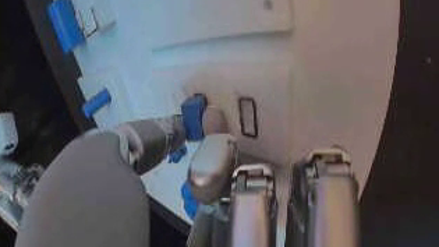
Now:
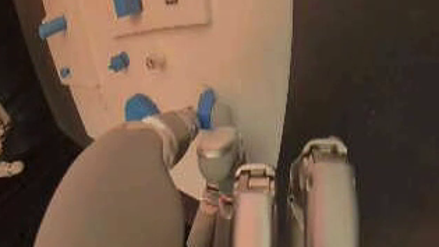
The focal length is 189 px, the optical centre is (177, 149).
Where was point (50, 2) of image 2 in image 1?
[86, 65]
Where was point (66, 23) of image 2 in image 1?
[110, 96]
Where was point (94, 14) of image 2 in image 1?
[145, 102]
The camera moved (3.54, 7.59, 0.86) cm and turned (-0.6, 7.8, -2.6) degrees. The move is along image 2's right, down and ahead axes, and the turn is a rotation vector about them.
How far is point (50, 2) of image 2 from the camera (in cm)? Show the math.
Match in image 1: (86, 65)
Lens distortion: too large to triangulate
Estimated depth ~ 22.3 cm
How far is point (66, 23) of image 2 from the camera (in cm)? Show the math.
Match in image 1: (110, 96)
Lens distortion: too large to triangulate
Estimated depth ~ 20.7 cm
